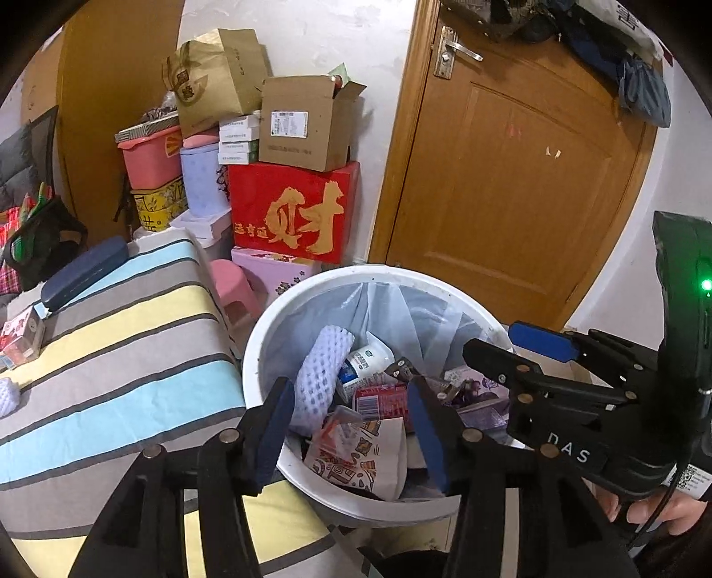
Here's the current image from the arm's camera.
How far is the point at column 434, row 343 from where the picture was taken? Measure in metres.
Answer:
0.300 metres
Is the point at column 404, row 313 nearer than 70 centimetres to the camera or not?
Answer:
yes
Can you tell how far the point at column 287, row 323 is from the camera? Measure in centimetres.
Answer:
23.3 centimetres
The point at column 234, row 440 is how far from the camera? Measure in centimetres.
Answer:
7.1 centimetres
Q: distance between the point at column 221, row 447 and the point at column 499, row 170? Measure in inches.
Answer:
33.7 inches
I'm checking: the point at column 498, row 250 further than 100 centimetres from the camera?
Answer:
no
